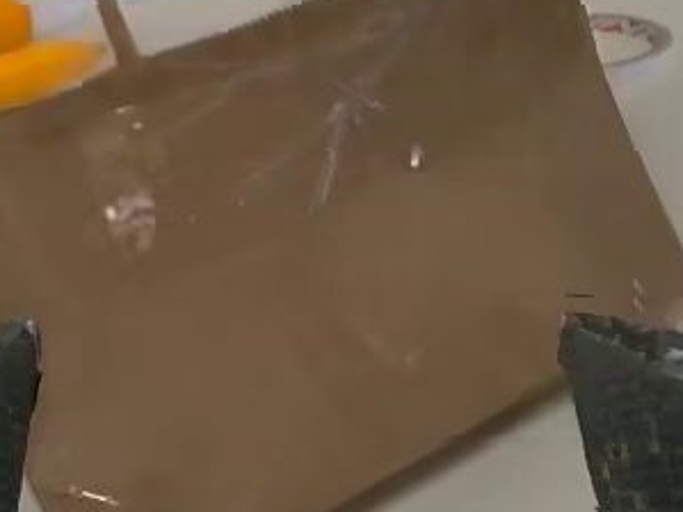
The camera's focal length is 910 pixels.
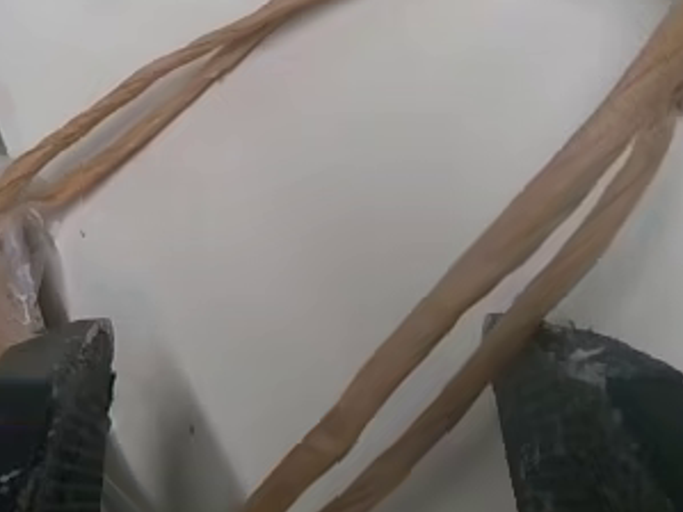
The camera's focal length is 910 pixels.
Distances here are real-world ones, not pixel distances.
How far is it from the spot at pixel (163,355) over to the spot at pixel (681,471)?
~71mm
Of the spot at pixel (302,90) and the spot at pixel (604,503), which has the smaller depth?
the spot at pixel (604,503)
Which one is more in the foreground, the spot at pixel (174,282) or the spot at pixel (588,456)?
the spot at pixel (588,456)
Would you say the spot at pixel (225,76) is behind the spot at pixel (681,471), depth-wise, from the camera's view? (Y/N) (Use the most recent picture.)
Y
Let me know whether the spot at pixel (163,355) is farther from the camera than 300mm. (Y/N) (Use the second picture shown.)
N
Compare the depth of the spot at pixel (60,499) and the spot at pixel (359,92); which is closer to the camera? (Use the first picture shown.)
the spot at pixel (60,499)
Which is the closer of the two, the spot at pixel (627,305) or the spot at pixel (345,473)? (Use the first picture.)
the spot at pixel (345,473)
